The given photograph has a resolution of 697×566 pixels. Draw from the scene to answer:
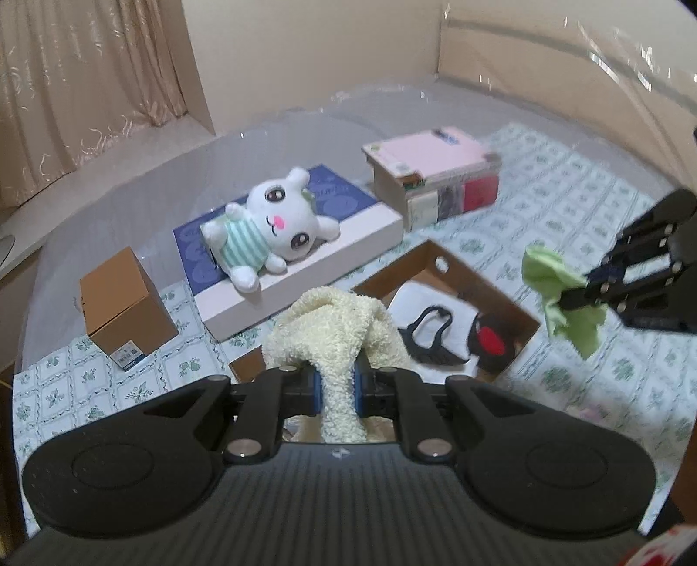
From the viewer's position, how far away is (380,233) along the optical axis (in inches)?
20.63

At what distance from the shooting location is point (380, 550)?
0.035 m

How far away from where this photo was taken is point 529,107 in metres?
1.093

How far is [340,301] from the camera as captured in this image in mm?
141

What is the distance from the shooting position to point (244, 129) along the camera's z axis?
108.2 centimetres

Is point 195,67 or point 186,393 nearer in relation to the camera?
point 186,393

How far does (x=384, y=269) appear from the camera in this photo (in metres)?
0.452

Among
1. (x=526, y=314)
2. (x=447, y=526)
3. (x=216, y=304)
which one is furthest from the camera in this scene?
(x=216, y=304)

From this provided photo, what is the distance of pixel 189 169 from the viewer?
0.906 m

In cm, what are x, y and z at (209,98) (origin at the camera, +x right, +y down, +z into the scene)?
(-48.2, -65.5, 100.3)

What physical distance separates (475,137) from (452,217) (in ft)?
1.455

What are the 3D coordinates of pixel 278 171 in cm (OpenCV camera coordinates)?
(-16.1, -27.3, 80.9)

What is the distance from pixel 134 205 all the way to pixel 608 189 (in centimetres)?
136.9

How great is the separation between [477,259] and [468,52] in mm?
1379

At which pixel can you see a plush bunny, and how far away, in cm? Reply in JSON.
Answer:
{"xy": [270, 227], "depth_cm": 43.6}

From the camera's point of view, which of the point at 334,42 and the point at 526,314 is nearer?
the point at 526,314

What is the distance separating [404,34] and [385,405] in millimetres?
1685

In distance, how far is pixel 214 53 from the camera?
2.949ft
